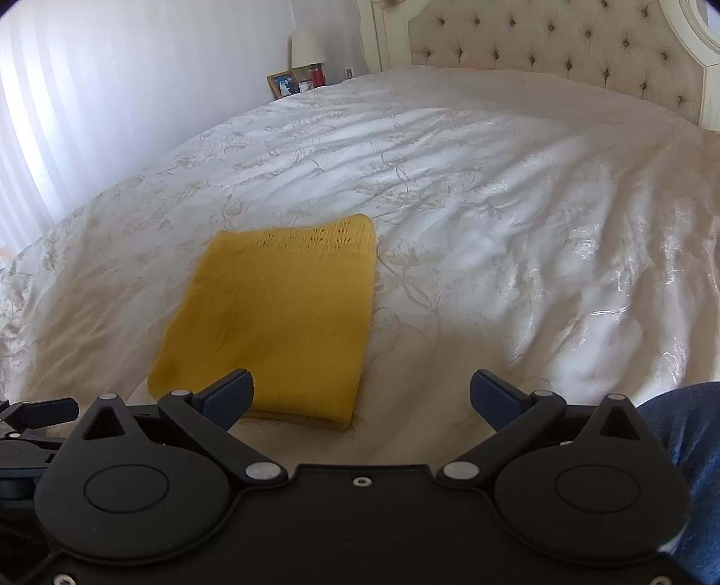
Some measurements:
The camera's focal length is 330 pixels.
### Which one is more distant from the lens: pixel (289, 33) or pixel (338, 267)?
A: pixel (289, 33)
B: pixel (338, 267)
A

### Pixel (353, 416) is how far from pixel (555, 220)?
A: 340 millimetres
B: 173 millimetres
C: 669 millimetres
A

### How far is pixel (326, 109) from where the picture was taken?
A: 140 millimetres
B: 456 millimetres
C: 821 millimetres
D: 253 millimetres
C

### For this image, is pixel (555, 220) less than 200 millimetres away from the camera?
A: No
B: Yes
A

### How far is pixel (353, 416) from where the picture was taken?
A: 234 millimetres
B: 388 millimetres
A

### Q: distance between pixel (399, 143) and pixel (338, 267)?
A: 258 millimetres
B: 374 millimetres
B

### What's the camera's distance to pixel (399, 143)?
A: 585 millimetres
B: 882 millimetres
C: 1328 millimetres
A

